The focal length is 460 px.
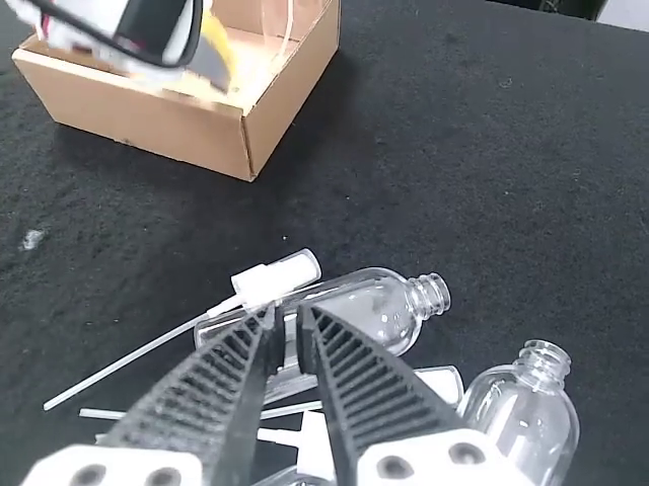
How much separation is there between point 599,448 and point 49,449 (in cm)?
23.4

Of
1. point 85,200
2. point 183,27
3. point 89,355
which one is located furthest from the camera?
point 85,200

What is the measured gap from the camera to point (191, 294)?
233mm

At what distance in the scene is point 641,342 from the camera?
21.6 cm

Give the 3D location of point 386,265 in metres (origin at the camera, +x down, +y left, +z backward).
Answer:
(0.015, -0.036, -0.239)

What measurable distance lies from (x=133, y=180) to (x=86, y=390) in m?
0.12

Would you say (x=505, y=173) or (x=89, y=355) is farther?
(x=505, y=173)

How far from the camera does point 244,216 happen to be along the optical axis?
25.8 cm

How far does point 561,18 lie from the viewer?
0.36 m

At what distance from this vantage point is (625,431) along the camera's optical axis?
7.69 inches

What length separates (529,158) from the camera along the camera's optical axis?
27.8 cm

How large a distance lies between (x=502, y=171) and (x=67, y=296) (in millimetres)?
249

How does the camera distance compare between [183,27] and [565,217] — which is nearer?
[183,27]

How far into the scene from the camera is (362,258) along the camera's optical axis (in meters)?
0.24

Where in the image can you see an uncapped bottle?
(375, 305)

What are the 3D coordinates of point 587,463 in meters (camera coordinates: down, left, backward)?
(0.093, -0.111, -0.189)

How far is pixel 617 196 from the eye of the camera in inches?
10.30

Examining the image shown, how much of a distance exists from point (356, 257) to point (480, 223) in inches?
2.83
